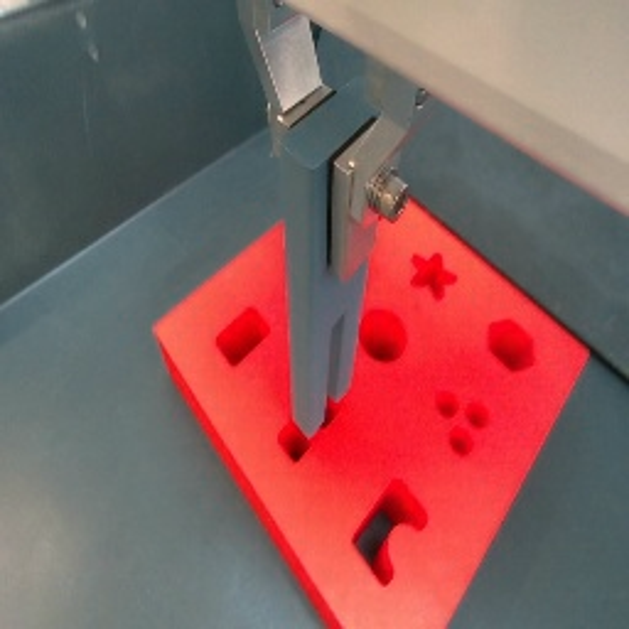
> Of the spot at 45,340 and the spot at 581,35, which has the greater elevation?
the spot at 581,35
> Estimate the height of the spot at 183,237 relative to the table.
approximately 0 mm
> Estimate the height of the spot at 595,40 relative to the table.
approximately 253 mm
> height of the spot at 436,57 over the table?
approximately 244 mm
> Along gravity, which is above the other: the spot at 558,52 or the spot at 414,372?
the spot at 558,52
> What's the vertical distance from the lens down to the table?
approximately 278 mm
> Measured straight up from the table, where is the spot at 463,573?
approximately 50 mm
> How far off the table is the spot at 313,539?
approximately 49 mm
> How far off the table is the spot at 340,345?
approximately 114 mm
